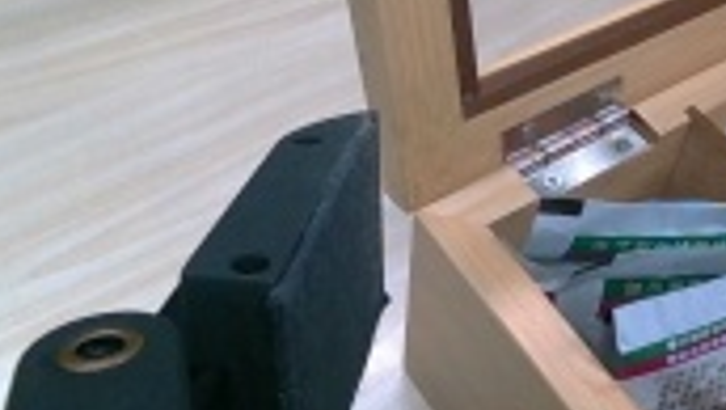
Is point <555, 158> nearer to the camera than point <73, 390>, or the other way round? point <73, 390>
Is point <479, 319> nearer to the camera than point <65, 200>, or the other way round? point <479, 319>
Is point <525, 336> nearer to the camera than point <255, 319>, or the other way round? point <255, 319>
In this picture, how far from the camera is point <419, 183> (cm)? 21.1 centimetres
